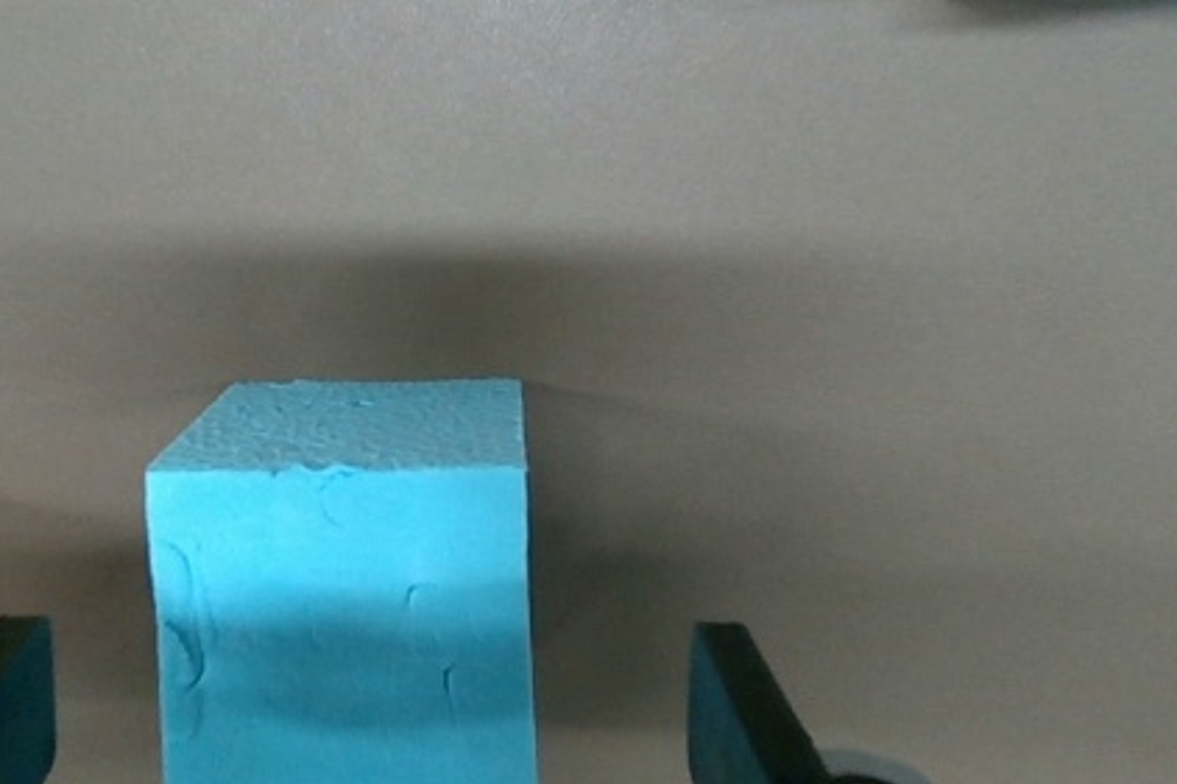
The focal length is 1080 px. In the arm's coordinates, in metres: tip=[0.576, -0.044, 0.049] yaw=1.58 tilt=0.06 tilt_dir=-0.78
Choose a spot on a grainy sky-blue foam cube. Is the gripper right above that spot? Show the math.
Grainy sky-blue foam cube: at (338, 525)
Where the gripper would land: (376, 646)
Offset right in the picture ~ -0.005 m
Offset up in the picture ~ 0.020 m
Picture right, in the arm's axes = (cos(yaw), sin(yaw)) = (cos(1.58), sin(1.58)) = (-0.009, 1.000)
Picture up, in the arm's axes = (-sin(yaw), cos(yaw)) = (-1.000, -0.009)
Move = offset right * picture right + offset up * picture up = -0.005 * (-0.009, 1.000) + 0.020 * (-1.000, -0.009) = (-0.020, -0.005) m
Goal = tip + move = (0.576, -0.044) + (-0.020, -0.005) = (0.556, -0.049) m
Length of the move = sqrt((-0.020)**2 + (-0.005)**2) = 0.021 m
Lined up (within 0.02 m)? 0.021 >= 0.02, so no
